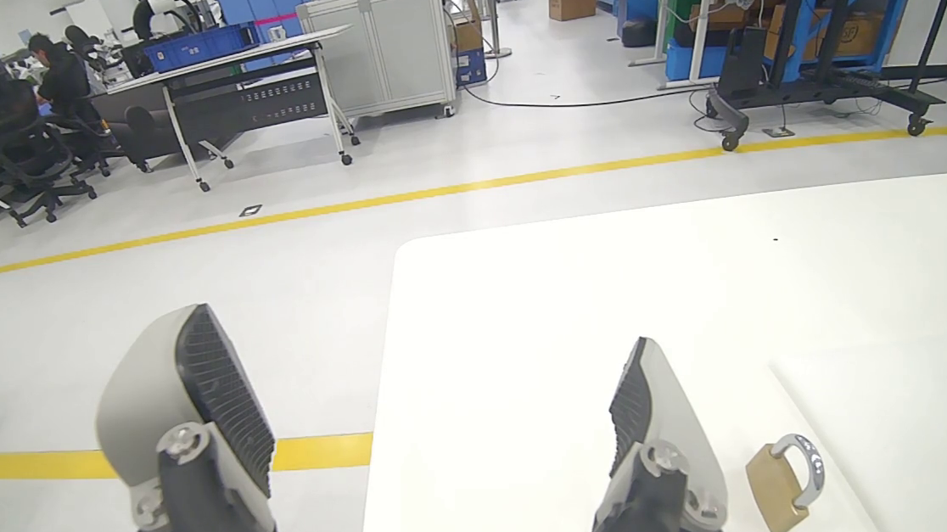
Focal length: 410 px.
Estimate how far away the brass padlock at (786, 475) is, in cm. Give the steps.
Physical span ~ 4.1 cm
Endpoints: (771, 445), (806, 516)
Span in the image = sqrt((806 - 771)**2 + (516 - 445)**2) = 79 px
Depth = focal length * physical span / span in the image = 410 * 4.1 / 79 = 21.3 cm
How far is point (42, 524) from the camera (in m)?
1.21
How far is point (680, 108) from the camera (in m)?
2.43
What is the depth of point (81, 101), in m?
3.28
